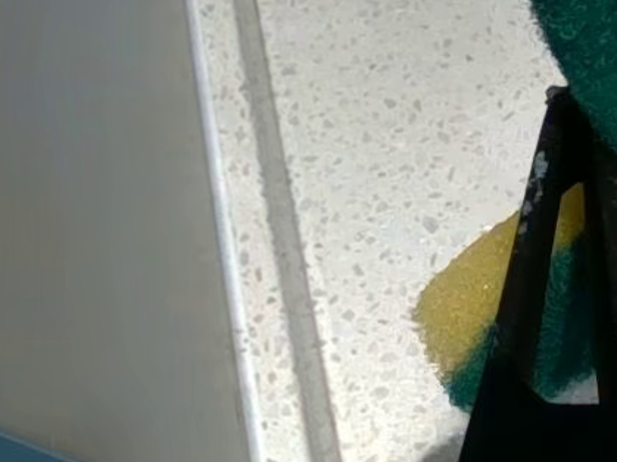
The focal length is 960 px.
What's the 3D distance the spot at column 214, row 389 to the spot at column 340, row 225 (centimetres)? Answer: 10.6 centimetres.
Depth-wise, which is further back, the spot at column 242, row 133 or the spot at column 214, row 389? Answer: The spot at column 242, row 133.
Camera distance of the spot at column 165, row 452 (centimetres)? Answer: 21.5 centimetres.
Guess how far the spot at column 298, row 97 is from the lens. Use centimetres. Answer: 37.4 centimetres.
